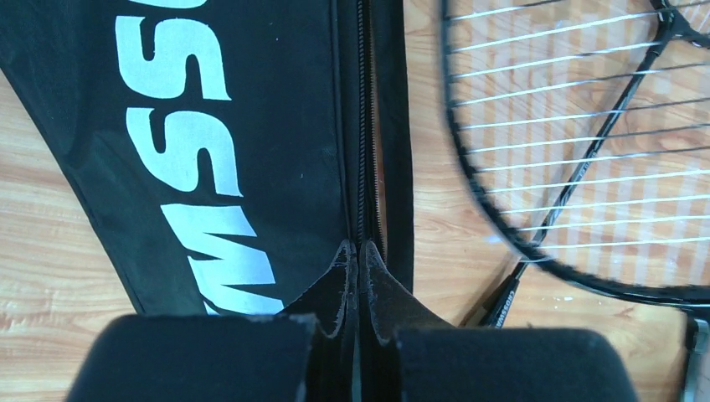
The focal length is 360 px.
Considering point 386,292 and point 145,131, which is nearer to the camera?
point 386,292

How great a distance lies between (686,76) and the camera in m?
0.281

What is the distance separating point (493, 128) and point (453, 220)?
70 mm

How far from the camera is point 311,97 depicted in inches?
7.85

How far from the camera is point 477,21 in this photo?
227 millimetres

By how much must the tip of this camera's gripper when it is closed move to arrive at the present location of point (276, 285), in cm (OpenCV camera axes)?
(-5.2, 3.3, 7.7)

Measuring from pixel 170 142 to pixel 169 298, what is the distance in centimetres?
9.3

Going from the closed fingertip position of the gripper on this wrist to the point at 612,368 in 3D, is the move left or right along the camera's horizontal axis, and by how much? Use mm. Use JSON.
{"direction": "right", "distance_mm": 23}

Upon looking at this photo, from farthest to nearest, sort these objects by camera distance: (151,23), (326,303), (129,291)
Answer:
(129,291) → (151,23) → (326,303)

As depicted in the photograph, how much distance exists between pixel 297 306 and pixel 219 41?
0.529 ft

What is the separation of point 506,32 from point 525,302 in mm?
208

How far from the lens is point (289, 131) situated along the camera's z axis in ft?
0.667

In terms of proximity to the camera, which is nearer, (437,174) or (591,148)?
(437,174)

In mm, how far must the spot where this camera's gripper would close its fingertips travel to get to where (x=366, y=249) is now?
17

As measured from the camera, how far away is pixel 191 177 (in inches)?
7.96

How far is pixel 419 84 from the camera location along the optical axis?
22.8cm

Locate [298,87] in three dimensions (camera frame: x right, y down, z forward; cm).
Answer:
(-3.5, -6.4, 19.8)

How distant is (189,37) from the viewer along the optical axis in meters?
0.184

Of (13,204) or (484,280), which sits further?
(484,280)

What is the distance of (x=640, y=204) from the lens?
0.996 feet

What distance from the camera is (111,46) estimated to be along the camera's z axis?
0.177 metres

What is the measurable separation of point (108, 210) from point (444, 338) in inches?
8.68

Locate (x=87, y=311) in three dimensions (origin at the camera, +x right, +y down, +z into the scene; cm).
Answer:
(-16.2, 6.3, 21.1)

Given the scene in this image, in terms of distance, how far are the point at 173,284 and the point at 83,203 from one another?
65 millimetres

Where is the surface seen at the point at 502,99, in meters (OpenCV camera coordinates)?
(0.096, -0.072, 0.245)

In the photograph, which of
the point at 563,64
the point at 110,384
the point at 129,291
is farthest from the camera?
the point at 563,64

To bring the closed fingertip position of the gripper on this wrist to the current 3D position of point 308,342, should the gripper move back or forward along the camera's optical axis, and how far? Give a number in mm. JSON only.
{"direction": "back", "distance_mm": 117}
